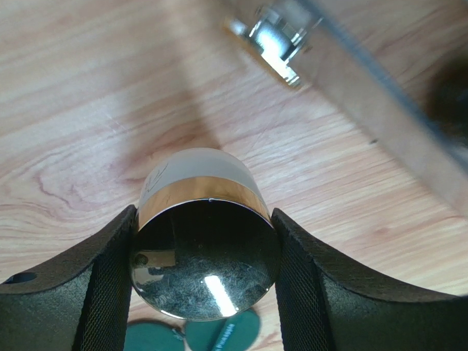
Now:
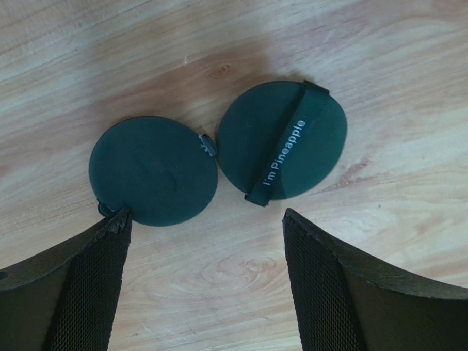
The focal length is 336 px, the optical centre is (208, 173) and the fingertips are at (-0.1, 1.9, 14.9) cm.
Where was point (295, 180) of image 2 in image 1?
out of view
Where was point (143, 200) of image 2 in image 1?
out of view
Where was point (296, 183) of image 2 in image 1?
out of view
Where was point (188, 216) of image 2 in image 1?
out of view
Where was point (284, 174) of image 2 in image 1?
[226, 350]
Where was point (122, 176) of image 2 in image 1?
out of view
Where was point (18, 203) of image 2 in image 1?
out of view
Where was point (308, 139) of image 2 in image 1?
[236, 330]
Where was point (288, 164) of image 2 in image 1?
[227, 343]
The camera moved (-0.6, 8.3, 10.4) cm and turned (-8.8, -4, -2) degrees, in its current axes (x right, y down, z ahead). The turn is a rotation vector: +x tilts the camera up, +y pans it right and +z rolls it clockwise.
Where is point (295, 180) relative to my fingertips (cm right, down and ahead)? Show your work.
Match in image 1: out of view, so can't triangulate
Estimated depth ≈ 14.1 cm
Right of the camera = (x - centre x) × depth / focal length = (295 - 208) × 14.1 / 336 = 3.7 cm
Down from the camera = (y - centre y) × depth / focal length = (180 - 173) × 14.1 / 336 = 0.3 cm
Offset = (right, down, depth) - fingertips = (3.7, 0.3, 14.1) - (-0.1, 1.9, 14.9) = (3.8, -1.6, -0.8) cm
Between the fingers? maybe
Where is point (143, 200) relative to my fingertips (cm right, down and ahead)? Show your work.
Match in image 1: out of view, so can't triangulate
Estimated depth ≈ 14.3 cm
Right of the camera = (x - centre x) × depth / focal length = (143 - 208) × 14.3 / 336 = -2.8 cm
Down from the camera = (y - centre y) × depth / focal length = (200 - 173) × 14.3 / 336 = 1.1 cm
Offset = (right, down, depth) - fingertips = (-2.8, 1.1, 14.3) - (-0.1, 1.9, 14.9) = (-2.7, -0.8, -0.6) cm
Between the fingers? maybe
